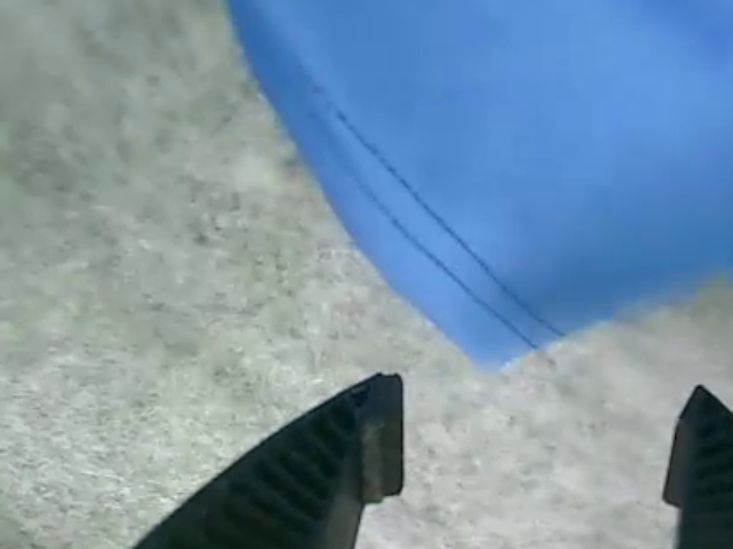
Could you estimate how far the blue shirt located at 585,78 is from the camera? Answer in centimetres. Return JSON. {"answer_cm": 12.7}
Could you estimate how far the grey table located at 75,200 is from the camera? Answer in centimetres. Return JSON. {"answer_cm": 16.4}
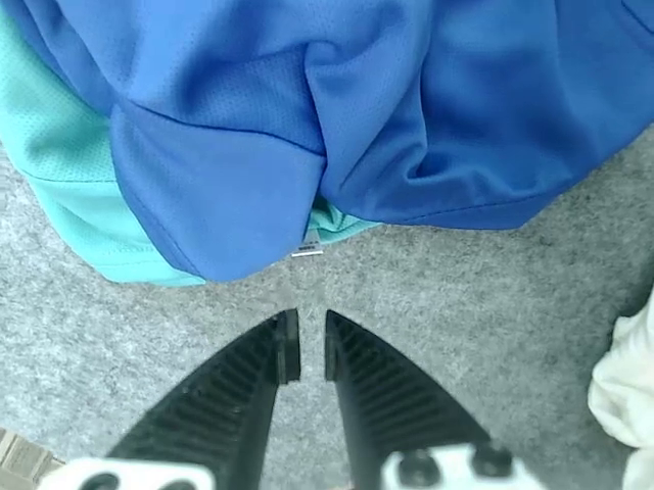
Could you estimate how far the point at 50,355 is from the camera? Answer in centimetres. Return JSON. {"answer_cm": 23.4}
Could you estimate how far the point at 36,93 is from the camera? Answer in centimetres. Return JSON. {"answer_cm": 14.0}
